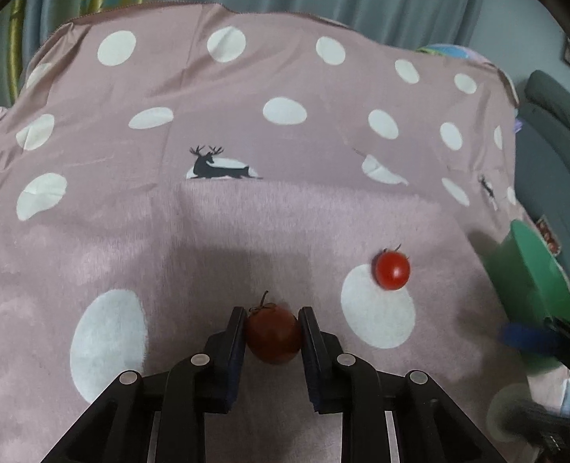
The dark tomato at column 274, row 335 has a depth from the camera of 9.9 cm.
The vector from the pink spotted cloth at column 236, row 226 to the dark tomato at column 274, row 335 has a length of 9.0 cm.
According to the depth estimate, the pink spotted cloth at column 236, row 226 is 16.9 cm from the camera.
